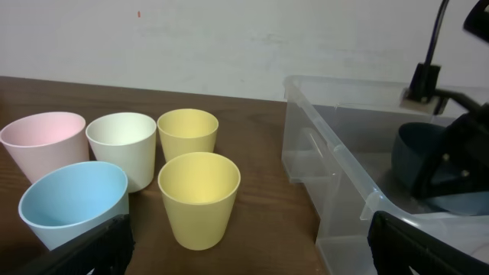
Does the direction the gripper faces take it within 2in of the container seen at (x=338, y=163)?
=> No.
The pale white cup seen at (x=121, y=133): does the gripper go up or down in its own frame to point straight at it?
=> Down.
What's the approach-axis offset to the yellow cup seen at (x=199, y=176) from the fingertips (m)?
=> 0.155m.
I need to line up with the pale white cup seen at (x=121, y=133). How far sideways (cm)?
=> 16.4cm left.
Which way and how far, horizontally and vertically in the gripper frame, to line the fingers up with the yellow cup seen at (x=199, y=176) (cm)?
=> 5.1cm left, 8.6cm down.
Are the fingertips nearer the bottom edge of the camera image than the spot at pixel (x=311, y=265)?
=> No.
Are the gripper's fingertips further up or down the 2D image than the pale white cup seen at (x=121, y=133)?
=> Down.
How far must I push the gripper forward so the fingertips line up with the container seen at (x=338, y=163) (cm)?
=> 12.1cm.
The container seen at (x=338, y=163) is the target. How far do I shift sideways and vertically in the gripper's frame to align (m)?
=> 0.084m right, 0.048m down.
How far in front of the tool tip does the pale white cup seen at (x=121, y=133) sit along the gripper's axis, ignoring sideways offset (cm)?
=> 22.3cm.
